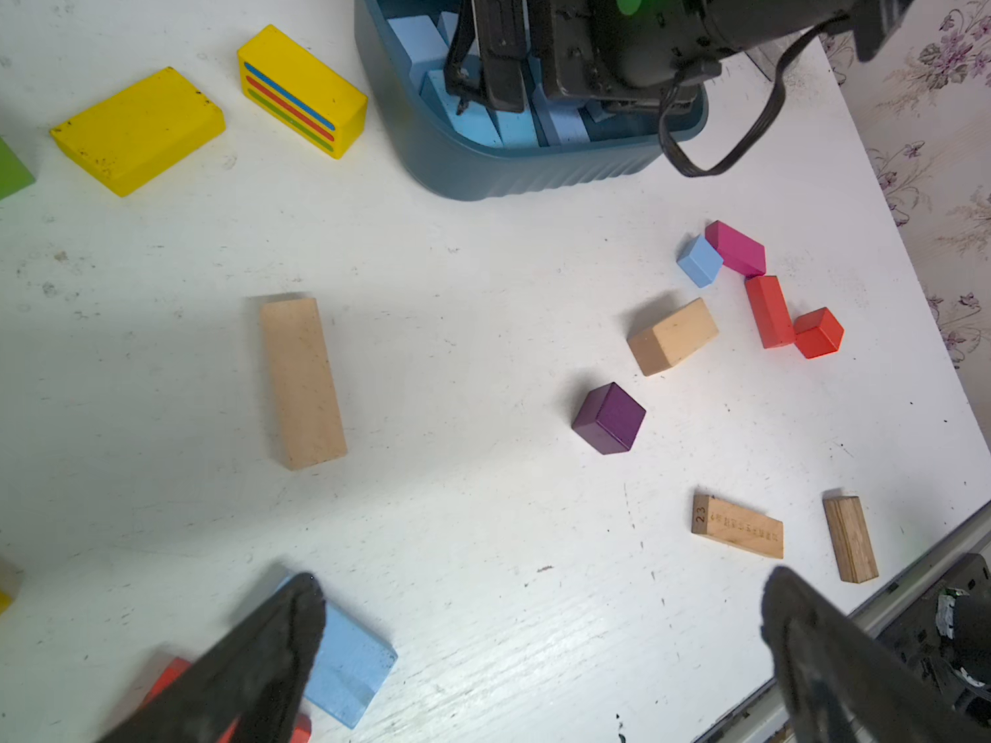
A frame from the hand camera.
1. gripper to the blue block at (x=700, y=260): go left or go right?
right
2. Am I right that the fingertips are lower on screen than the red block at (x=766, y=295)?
yes
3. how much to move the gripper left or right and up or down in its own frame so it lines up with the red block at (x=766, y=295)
right by 197 mm, down by 57 mm
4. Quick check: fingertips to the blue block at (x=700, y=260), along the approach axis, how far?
293 mm
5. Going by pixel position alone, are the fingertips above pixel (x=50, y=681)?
yes
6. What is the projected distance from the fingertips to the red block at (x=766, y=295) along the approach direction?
307 mm
